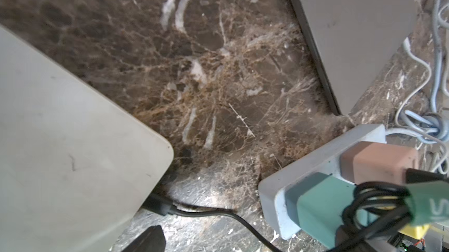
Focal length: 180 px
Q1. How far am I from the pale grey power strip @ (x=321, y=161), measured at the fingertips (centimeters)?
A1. About 9.6 cm

